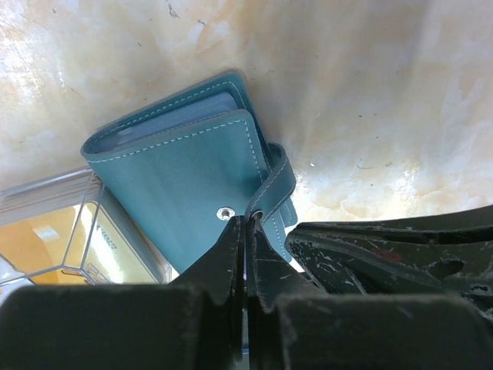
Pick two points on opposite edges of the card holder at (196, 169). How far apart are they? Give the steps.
Real span: about 7.5 cm
Edge pixels: (140, 227), (278, 145)
Span in the image = sqrt((278 - 140)^2 + (227 - 145)^2) = 161 px
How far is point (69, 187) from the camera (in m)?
0.157
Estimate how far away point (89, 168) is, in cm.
16.3
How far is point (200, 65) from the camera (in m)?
0.141
